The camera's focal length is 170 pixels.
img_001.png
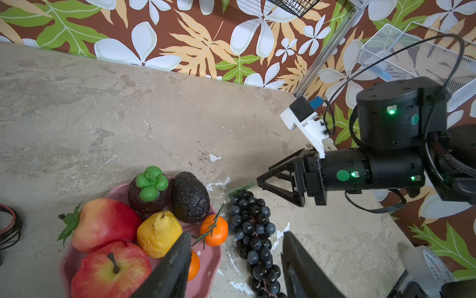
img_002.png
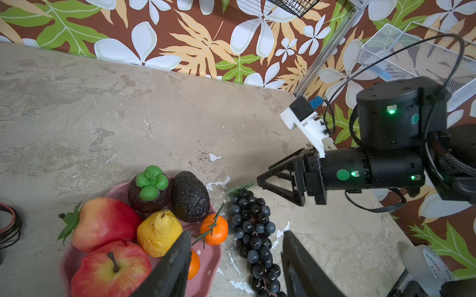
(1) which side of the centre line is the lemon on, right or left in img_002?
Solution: Left.
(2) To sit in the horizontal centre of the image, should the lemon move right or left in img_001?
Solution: Right.
